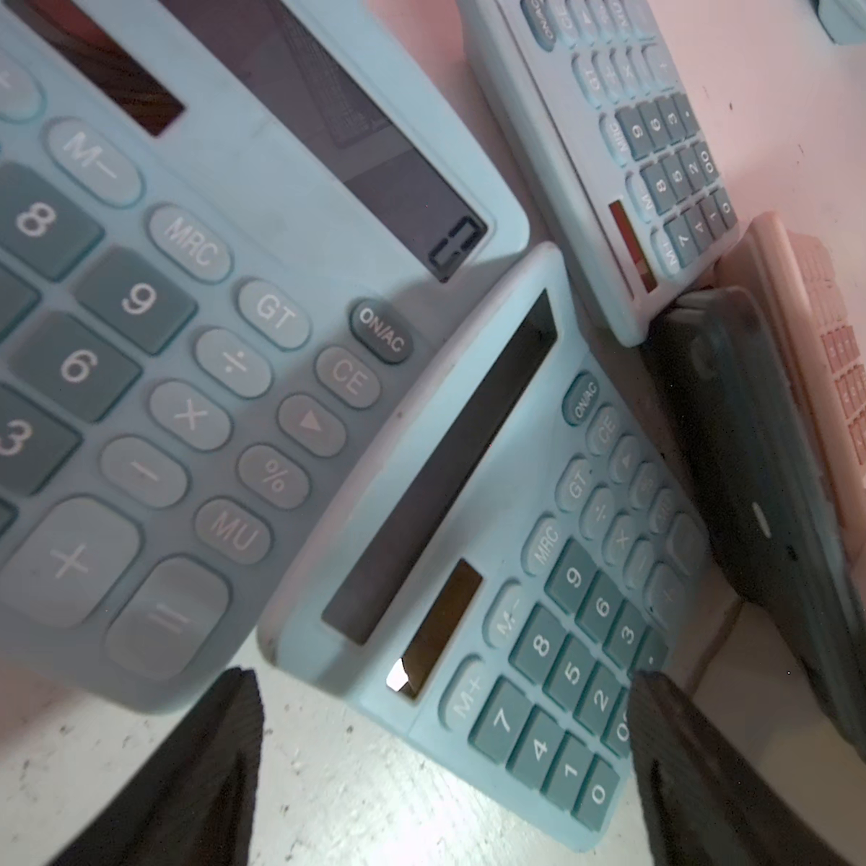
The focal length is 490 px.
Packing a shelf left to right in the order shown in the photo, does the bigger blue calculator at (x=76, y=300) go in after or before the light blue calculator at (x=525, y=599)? before
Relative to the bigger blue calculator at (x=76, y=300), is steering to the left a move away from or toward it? toward
